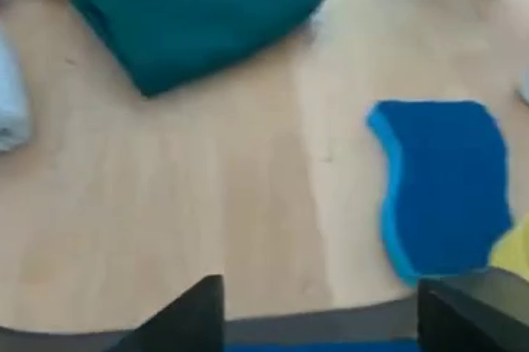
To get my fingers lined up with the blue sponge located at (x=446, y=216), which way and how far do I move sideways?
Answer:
Maybe 7.0 centimetres right.
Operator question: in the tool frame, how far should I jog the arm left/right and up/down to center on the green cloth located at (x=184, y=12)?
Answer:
It's 6.7 centimetres left and 7.3 centimetres up.
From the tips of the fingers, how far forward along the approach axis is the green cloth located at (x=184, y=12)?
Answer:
20.0 centimetres in the pointing direction.
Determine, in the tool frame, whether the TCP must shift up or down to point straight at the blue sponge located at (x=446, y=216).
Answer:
You'd move down.
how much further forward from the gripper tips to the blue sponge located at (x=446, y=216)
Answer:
It's 11.6 centimetres.
